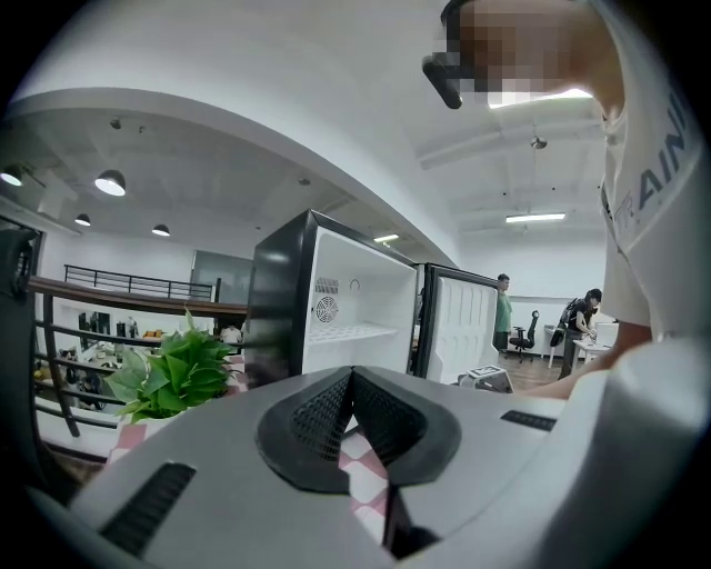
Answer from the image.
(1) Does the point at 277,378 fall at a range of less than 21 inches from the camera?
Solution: yes
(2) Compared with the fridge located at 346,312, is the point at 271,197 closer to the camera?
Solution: no
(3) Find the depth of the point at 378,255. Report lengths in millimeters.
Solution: about 363 millimeters
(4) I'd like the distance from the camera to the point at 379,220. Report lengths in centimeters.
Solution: about 400.7 centimeters
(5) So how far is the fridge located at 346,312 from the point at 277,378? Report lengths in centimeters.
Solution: about 34.7 centimeters
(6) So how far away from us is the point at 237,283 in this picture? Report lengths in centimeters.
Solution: about 451.4 centimeters
